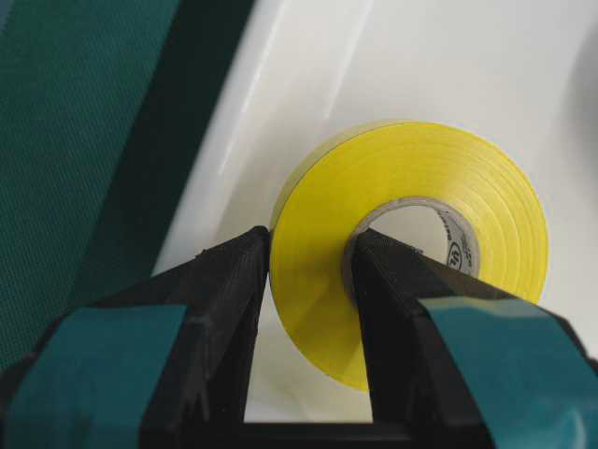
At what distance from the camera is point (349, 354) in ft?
0.477

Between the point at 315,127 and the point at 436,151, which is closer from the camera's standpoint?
the point at 436,151

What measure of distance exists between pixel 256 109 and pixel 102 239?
3.12 inches

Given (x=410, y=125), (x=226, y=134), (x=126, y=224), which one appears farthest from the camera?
(x=126, y=224)

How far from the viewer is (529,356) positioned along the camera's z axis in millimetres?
77

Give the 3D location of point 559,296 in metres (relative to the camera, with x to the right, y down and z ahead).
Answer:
(0.087, 0.024, 0.192)

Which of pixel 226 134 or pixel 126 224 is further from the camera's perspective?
pixel 126 224

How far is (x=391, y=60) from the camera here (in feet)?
0.634

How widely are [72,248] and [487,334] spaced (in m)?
0.162

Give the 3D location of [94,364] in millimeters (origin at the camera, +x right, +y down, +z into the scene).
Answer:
(-25, 19, 77)

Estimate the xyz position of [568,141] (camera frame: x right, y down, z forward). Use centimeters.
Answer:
(9.0, -2.5, 19.0)

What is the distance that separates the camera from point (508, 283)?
14.0cm

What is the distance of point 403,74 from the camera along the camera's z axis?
19.3cm

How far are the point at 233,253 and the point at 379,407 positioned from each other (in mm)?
45

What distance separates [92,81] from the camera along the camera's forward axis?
204 mm

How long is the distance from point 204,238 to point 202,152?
0.076 ft

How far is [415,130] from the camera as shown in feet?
0.442

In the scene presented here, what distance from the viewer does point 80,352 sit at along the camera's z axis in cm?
7.9

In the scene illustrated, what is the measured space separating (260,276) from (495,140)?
0.094m

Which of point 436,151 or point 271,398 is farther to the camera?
point 271,398

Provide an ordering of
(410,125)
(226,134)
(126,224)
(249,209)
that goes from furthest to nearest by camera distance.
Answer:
1. (126,224)
2. (249,209)
3. (226,134)
4. (410,125)

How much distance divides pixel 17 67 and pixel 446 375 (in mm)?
188

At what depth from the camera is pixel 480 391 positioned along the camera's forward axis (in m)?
0.073
